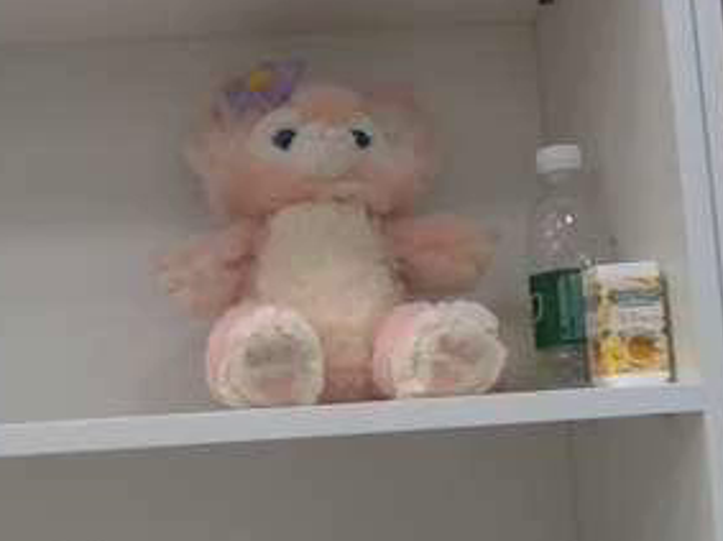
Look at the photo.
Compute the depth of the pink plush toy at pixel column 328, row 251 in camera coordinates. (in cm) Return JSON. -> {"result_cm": 70.2}
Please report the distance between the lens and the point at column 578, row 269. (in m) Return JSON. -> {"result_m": 0.707}
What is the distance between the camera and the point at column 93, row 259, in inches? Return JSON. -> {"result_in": 32.0}
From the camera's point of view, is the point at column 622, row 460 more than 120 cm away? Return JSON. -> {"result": false}
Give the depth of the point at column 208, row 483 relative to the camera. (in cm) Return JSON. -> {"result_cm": 79.7}
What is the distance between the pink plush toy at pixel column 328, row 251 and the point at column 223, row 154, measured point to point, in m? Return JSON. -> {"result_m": 0.119}
